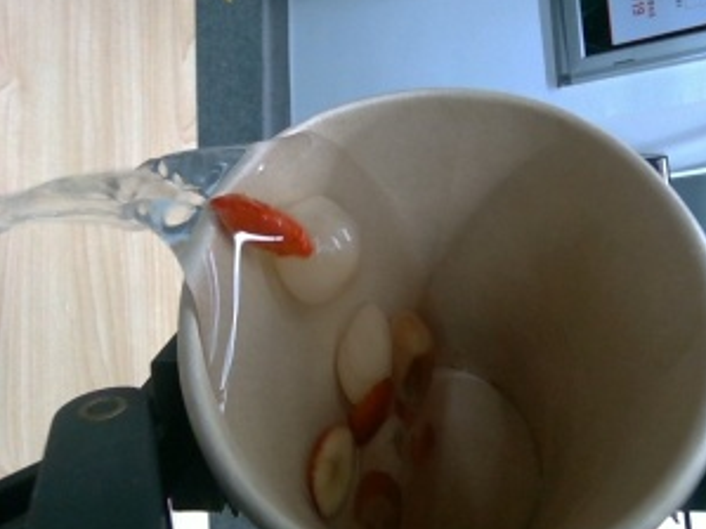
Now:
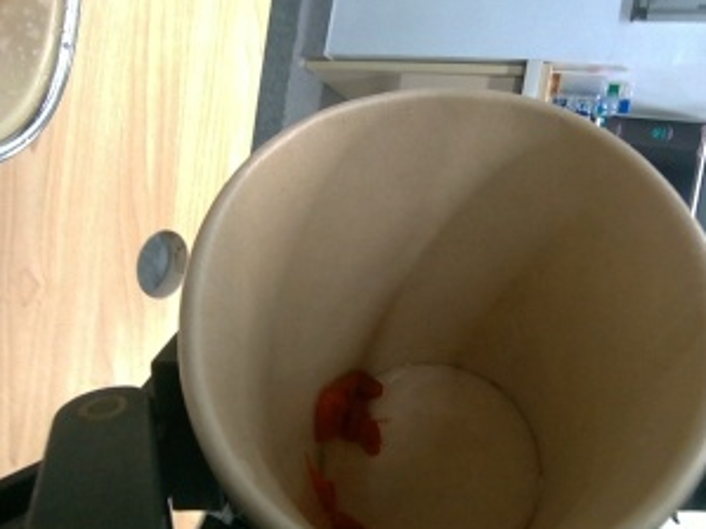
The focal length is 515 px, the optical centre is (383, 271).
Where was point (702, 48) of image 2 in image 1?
[629, 97]
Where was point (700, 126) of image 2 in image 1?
[656, 160]
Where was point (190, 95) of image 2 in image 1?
[132, 276]
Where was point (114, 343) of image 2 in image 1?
hidden
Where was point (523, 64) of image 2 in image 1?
hidden
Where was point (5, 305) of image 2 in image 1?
out of view
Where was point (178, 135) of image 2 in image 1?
[126, 313]
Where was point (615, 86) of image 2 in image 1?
hidden
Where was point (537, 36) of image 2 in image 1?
hidden
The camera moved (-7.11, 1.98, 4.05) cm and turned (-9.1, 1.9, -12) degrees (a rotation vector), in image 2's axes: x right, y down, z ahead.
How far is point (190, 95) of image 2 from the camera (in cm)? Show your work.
Match in image 1: (132, 276)
Lens distortion: small
With the camera's turn undone = (132, 276) rotated by (9.1, -1.9, 12) degrees = (119, 137)
Disparity in x = 119 - 190 = -71 px
Pixels from centre = 119 - 383 = -264 px
Depth = (focal length · move right - pixels from centre · move ahead) / disparity = (515 · (-7.11) - (-264) · 4.05) / (-71) = (-3661.65 - (-1069.2)) / (-71) = -2592.45 / (-71) = 36.5 cm
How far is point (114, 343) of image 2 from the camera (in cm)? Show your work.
Match in image 1: hidden, so can't triangulate
Estimated depth ≈ 33.7 cm
